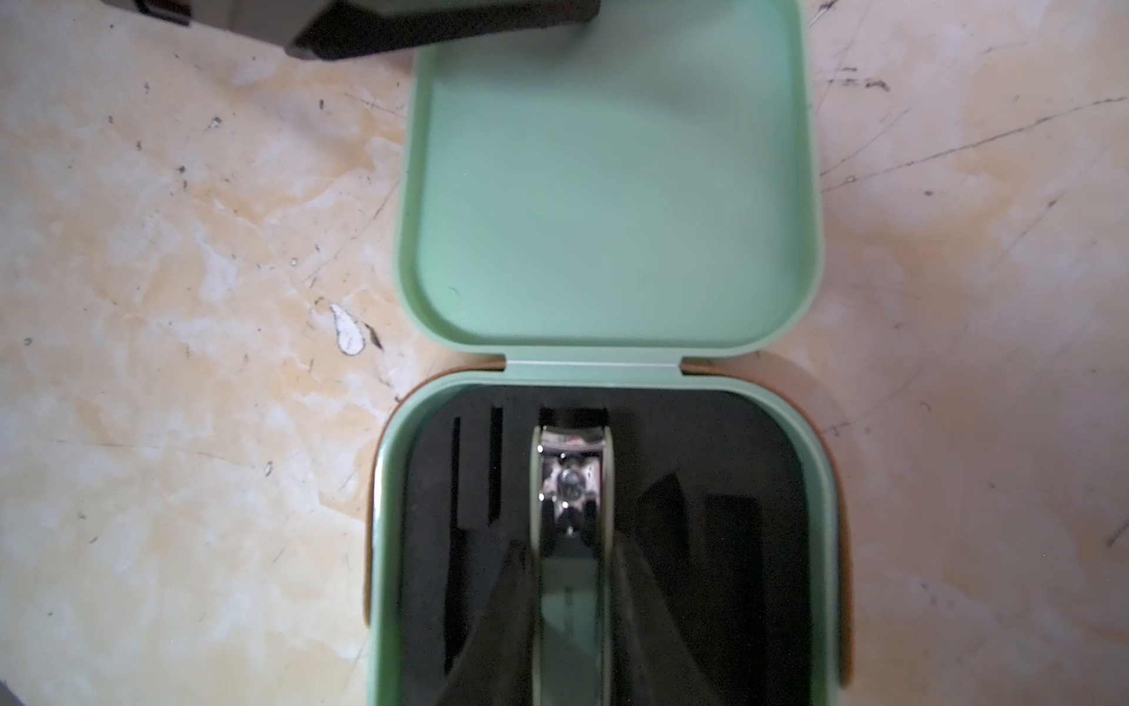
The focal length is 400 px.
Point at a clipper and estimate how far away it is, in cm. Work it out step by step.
Location: (571, 483)
Edges: (534, 565), (610, 565)
Span in pixels = 610 - 534 = 76 px
True span ~ 1.7 cm
Distance = focal length * true span / span in pixels = 400 * 1.7 / 76 = 8.9 cm
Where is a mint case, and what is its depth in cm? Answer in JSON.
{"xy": [604, 201], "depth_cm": 11.2}
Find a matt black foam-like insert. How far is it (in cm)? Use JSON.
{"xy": [721, 439], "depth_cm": 9.9}
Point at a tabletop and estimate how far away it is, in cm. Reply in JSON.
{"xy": [183, 245], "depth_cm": 13.4}
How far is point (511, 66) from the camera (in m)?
0.118
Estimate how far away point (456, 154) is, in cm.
11.8
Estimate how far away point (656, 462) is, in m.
0.099
